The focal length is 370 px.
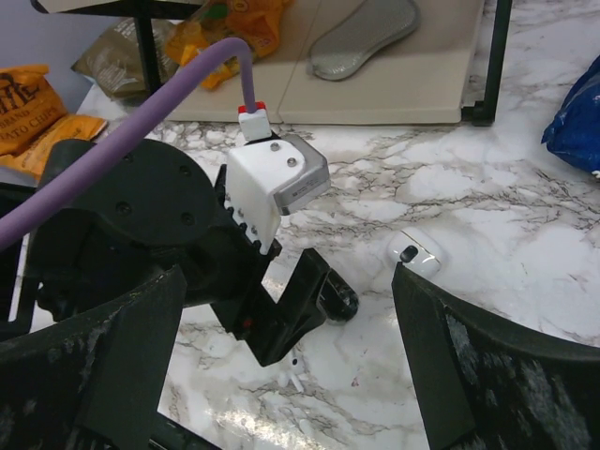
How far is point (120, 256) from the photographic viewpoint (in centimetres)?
15.8

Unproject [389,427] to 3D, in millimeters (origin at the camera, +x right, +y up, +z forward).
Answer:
(79, -181, 329)

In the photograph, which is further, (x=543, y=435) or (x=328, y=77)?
(x=328, y=77)

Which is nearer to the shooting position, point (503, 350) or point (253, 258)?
point (503, 350)

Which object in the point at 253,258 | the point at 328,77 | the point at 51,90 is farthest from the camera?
the point at 51,90

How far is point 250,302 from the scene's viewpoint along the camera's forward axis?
277 millimetres

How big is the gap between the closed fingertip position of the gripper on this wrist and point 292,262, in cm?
28.2

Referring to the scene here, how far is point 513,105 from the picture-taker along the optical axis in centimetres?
40.5

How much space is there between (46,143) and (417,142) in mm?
631

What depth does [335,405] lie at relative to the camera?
1.160 feet

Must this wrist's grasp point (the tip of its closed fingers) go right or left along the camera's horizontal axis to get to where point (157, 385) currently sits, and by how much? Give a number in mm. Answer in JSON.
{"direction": "left", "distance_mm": 42}

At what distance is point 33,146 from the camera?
649 millimetres

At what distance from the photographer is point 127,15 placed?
1.773ft

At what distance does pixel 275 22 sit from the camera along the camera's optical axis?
528 mm

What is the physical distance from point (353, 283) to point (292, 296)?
14.9 centimetres

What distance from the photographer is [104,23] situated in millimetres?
794

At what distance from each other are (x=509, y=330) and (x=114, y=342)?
0.095 m

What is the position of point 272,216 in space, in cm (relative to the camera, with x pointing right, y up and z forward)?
(-1.9, 0.7, 23.6)

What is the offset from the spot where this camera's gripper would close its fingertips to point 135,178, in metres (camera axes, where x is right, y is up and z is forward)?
(-0.066, 0.041, 0.010)

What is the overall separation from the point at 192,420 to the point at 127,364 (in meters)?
0.355

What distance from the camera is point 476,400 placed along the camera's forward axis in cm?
7.7

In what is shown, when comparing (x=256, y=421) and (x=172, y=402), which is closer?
(x=256, y=421)

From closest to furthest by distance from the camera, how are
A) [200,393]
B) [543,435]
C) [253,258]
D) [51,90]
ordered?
[543,435], [253,258], [200,393], [51,90]

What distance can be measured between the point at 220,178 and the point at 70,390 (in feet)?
0.776

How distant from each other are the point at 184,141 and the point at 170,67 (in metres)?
0.145

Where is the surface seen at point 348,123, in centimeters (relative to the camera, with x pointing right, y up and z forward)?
(5.8, 13.1, 46.6)

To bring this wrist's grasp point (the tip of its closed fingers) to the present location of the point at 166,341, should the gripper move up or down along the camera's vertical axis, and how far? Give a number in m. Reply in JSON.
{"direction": "down", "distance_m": 0.020}
